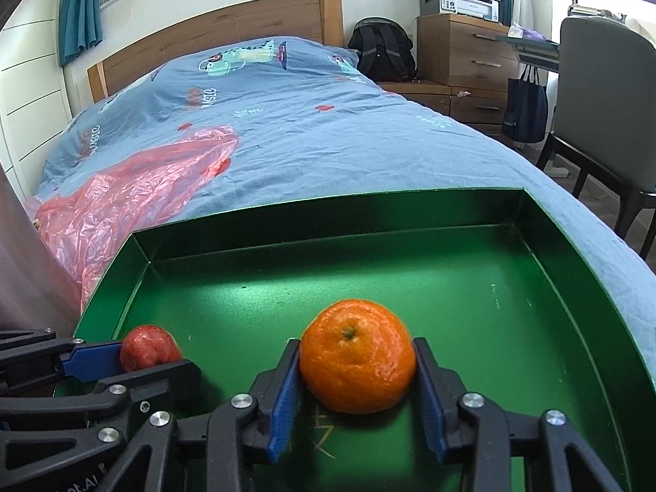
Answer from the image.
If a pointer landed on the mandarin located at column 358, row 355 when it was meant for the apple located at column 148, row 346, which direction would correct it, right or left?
left
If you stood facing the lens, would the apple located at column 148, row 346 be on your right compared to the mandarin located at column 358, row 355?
yes
